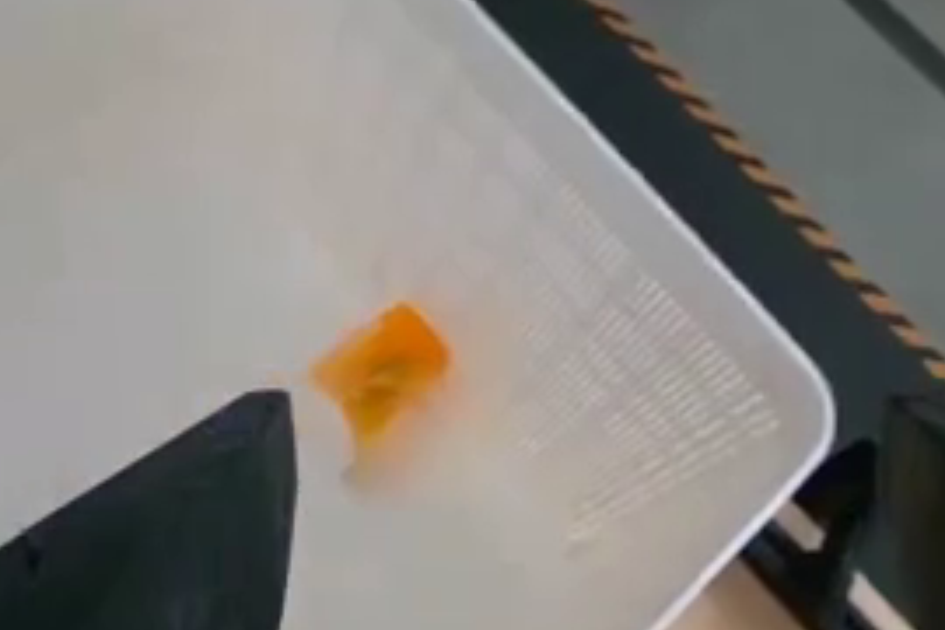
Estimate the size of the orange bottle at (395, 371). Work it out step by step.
True span ≈ 5.7 cm
Edges: (344, 409), (443, 337)
Apparent span = √((443 − 344)² + (409 − 337)²) = 122 px
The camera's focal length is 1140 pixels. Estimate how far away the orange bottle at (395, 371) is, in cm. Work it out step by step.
Depth = focal length × true span / apparent span = 1140 × 5.7 / 122 = 53.3 cm
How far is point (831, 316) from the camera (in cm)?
161.8
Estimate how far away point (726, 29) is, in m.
1.93
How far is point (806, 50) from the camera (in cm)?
194.3
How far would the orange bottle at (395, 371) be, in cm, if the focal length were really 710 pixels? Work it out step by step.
Depth = focal length × true span / apparent span = 710 × 5.7 / 122 = 33.2 cm
